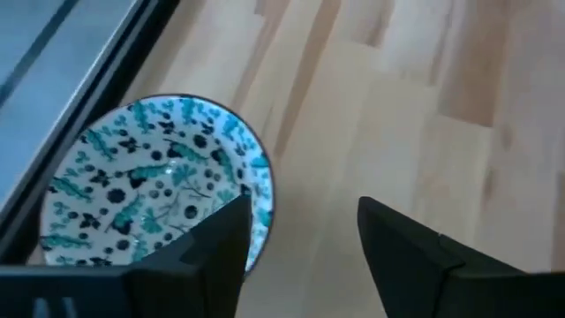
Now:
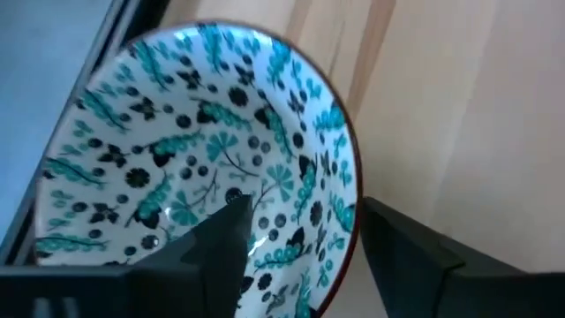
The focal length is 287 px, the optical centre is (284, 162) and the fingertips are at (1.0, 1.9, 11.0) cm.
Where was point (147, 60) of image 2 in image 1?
[139, 113]
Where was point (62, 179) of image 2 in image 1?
[62, 194]
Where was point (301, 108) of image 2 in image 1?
[243, 153]
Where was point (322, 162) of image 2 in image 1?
[255, 188]
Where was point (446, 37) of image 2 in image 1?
[336, 113]
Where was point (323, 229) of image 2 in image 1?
[254, 227]
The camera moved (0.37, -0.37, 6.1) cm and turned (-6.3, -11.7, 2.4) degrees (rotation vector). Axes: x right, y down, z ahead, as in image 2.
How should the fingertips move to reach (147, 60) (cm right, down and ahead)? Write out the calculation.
Same point in image 1: (139, 113)
Lens distortion: small
Corrected for the turn = (139, 113) rotated by (6.3, 11.7, -2.4) degrees = (202, 90)
Disparity in x = 202 - 147 = 55 px
Pixels from centre = 202 - 284 = -82 px
Depth = (focal length * move right - pixels from centre * move ahead) / disparity = (287 * 0.37 - (-82) * 6.1) / 55 = (106.19 - (-500.2)) / 55 = 606.39 / 55 = 11.0 cm
Right of the camera = (x - centre x) * depth / focal length = (147 - 284) * 11.0 / 287 = -5.3 cm
Down from the camera = (y - centre y) * depth / focal length = (60 - 162) * 11.0 / 287 = -3.9 cm
From the fingertips = (right, down, depth) - fingertips = (-5.3, -3.9, 11.0) - (1.0, 1.9, 11.0) = (-6.3, -5.8, 0.0) cm
Would the fingertips close on that exact spot? no
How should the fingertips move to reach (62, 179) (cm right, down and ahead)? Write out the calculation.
Same point in image 1: (62, 194)
Lens distortion: small
Corrected for the turn = (62, 194) rotated by (6.3, 11.7, -2.4) degrees = (146, 167)
Disparity in x = 146 - 62 = 84 px
Pixels from centre = 146 - 284 = -138 px
Depth = (focal length * move right - pixels from centre * move ahead) / disparity = (287 * 0.37 - (-138) * 6.1) / 84 = (106.19 - (-841.8)) / 84 = 947.99 / 84 = 11.3 cm
Right of the camera ~ -8.9 cm
Down from the camera ~ 0.7 cm
From the fingertips = (right, down, depth) - fingertips = (-8.9, 0.7, 11.3) - (1.0, 1.9, 11.0) = (-9.9, -1.2, 0.3) cm
Would the fingertips close on that exact spot? no
